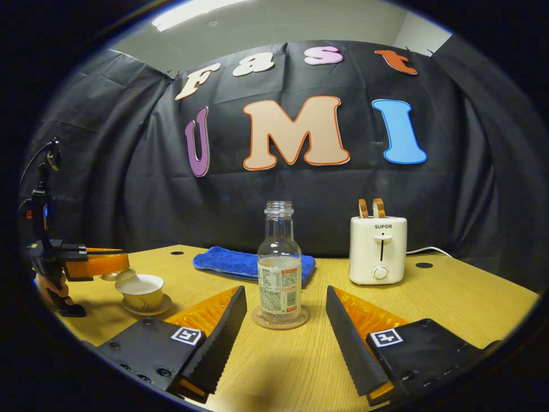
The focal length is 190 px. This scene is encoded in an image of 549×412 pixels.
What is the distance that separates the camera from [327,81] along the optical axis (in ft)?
1.781

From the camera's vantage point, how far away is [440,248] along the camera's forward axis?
1.410 feet

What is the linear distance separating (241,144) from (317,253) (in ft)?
1.789

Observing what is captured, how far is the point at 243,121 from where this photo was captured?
26.17 inches

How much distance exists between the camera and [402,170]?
1.552 ft

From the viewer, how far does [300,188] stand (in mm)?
596

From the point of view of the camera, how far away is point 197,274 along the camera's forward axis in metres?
0.435

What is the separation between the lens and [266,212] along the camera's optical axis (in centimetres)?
24.6

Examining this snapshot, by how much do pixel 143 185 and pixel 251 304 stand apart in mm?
999

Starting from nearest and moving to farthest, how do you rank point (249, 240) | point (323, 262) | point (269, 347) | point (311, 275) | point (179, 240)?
1. point (269, 347)
2. point (311, 275)
3. point (323, 262)
4. point (249, 240)
5. point (179, 240)

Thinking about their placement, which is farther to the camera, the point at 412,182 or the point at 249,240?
the point at 249,240

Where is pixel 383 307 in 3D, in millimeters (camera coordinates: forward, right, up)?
(225, 183, -199)

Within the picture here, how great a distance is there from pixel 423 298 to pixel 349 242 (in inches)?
14.10

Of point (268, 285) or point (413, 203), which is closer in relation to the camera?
point (268, 285)

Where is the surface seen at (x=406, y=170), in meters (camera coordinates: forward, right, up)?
(0.467, 0.425, 0.135)

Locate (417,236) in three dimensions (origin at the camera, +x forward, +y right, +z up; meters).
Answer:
(0.465, 0.478, -0.115)

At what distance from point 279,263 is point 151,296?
0.212 metres

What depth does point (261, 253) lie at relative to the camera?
0.232m

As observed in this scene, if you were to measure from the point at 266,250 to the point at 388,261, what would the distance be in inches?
10.15

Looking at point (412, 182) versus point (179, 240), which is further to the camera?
point (179, 240)

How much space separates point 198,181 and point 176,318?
74.5cm

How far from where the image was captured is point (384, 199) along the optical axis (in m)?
0.502

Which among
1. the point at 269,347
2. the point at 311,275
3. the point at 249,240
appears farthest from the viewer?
the point at 249,240
